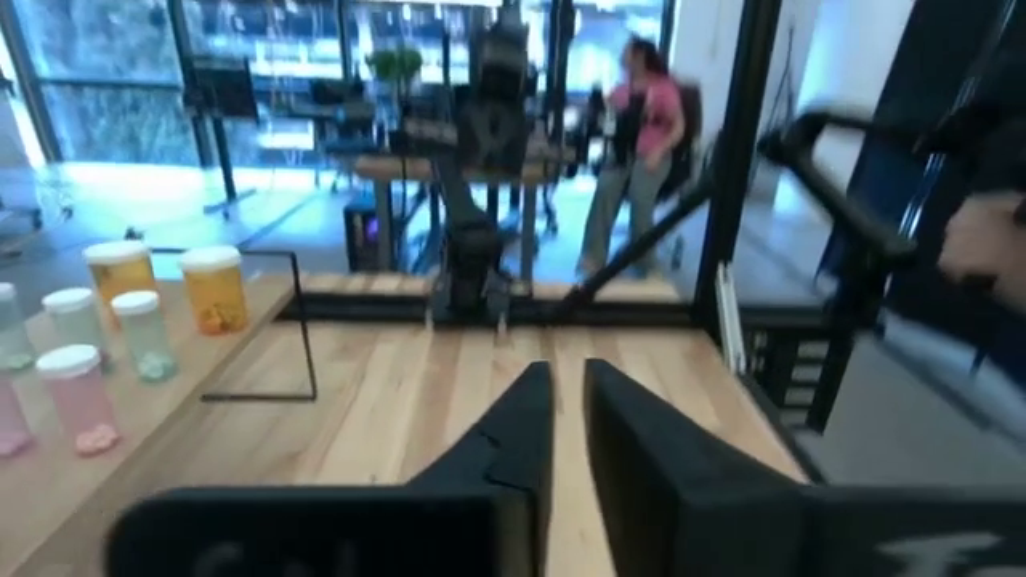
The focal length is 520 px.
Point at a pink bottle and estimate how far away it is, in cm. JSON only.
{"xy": [69, 366], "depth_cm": 27.7}
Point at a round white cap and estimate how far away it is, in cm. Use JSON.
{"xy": [66, 302], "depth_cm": 35.3}
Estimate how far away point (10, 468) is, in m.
0.288
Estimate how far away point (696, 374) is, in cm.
68.3
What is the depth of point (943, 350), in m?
2.629
